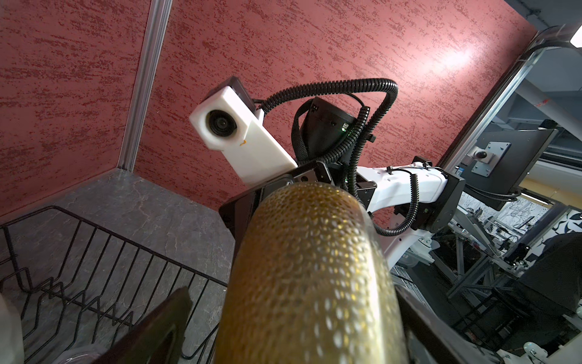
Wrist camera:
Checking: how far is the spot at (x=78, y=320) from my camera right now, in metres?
0.323 metres

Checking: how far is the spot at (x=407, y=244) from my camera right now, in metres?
0.416 metres

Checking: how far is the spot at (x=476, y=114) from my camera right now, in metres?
0.691 metres

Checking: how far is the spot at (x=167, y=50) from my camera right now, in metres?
0.610 metres

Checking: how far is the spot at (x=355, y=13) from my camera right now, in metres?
0.591 metres

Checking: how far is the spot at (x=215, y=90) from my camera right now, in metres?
0.143 metres

